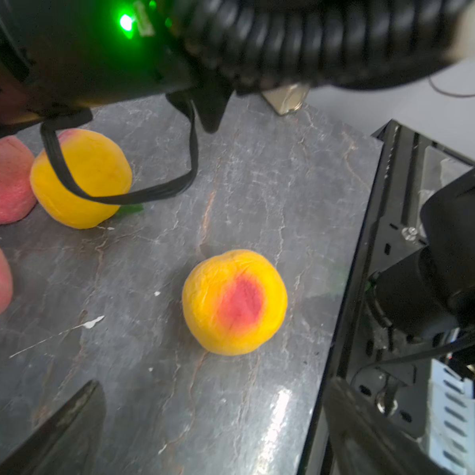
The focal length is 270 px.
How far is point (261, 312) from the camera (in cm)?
17.5
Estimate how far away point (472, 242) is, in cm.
16.1
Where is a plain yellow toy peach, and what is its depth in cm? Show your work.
Location: (233, 294)
Opposite edges: (186, 323), (282, 282)
Size in the image = √((282 − 186)² + (323 − 282)²) = 104 px
Physical size ≈ 7.2 cm
Distance from the camera = focal length × physical size ÷ size in the image = 270 × 7.2 ÷ 104 = 18.7 cm
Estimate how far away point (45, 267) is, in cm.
23.2
